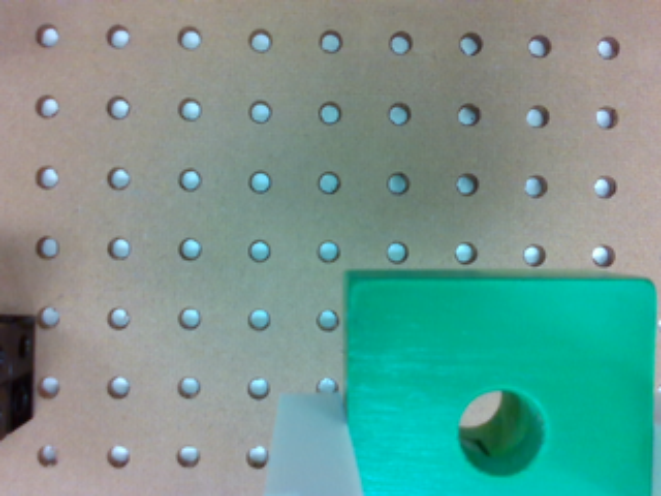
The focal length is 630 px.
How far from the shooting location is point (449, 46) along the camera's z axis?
0.728 feet

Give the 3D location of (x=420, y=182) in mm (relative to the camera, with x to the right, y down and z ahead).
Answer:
(31, -23, 223)

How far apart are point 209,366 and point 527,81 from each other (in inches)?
5.90

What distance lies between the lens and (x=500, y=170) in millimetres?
224

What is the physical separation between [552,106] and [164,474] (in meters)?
0.188

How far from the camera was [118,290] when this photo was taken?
0.729ft

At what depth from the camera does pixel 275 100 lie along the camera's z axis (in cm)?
22.1

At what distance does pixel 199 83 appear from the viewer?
22.0 cm

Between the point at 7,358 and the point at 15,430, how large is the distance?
1.45 inches

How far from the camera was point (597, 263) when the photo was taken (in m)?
0.229

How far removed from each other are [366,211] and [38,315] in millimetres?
120

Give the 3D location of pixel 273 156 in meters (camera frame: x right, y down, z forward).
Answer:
(-0.020, -0.032, 0.222)

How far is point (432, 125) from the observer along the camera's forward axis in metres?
0.223

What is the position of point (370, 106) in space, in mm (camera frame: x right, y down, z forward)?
(14, -49, 222)

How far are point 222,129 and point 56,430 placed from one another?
0.395 feet

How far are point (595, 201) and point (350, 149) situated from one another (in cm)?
8.9

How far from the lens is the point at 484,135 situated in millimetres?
223

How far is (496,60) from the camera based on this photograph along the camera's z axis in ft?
0.731
